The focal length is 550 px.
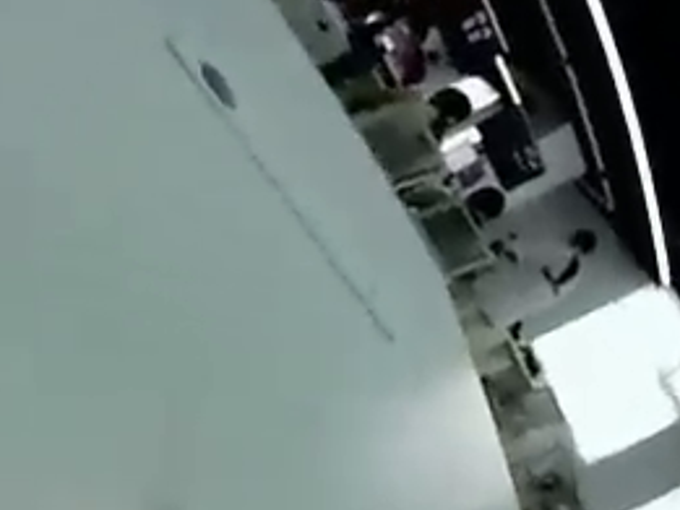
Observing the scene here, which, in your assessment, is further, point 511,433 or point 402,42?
point 511,433

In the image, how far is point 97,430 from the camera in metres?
0.125

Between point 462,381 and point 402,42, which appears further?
point 402,42

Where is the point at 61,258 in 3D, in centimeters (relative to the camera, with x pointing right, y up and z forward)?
(-7.9, 0.0, 14.4)

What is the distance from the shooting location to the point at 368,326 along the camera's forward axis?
1.347ft

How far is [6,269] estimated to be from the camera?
0.398 ft

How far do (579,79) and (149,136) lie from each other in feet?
19.724

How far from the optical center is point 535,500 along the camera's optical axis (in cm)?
414.7

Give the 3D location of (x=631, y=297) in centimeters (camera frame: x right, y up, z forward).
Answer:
(314.4, -40.0, 535.7)

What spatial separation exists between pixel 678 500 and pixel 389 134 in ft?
12.984

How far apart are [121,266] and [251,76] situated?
0.322 m

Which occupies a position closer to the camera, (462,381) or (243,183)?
(243,183)

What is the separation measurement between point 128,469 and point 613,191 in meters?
6.782

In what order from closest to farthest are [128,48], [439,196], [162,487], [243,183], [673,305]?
[162,487]
[128,48]
[243,183]
[439,196]
[673,305]

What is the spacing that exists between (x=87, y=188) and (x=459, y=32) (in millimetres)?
3435

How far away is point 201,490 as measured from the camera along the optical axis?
0.150 meters

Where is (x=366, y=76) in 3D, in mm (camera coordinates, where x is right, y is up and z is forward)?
(159, 1098, 3271)

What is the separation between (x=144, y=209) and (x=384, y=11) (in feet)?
11.451

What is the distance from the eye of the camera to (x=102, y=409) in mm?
130

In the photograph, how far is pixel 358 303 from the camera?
418 millimetres

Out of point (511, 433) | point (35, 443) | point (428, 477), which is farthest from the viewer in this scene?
point (511, 433)

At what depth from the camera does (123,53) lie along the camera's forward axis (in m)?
0.244

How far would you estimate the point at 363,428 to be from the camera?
0.299m
